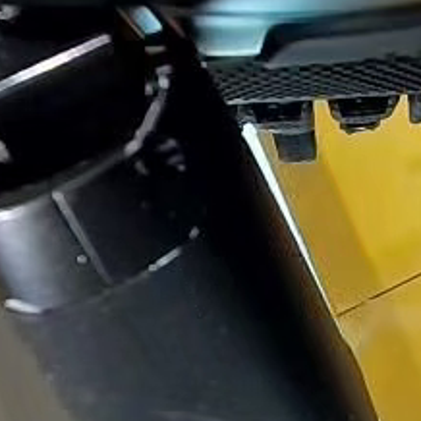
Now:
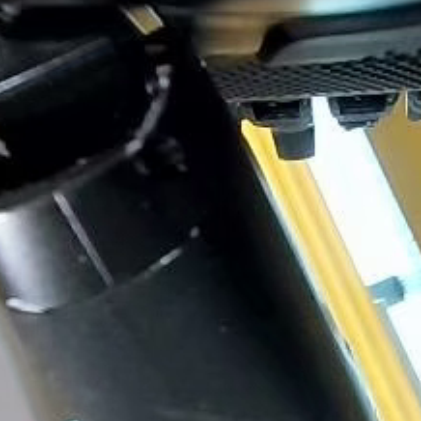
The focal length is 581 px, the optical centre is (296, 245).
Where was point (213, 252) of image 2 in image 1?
on the gripper
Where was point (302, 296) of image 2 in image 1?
on the gripper
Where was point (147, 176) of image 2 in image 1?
on the gripper
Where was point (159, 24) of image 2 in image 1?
on the gripper
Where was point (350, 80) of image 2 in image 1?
on the gripper
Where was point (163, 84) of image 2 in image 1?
on the gripper
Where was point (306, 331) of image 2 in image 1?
on the gripper
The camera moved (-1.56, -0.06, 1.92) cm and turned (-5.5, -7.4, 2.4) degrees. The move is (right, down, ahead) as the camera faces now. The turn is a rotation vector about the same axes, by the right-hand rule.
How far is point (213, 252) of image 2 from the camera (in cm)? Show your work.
Match in image 1: it moves with the camera, so can't triangulate
Depth ≈ 6.4 cm
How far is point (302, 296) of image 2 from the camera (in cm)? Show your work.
Match in image 1: it moves with the camera, so can't triangulate
Depth ≈ 7.5 cm
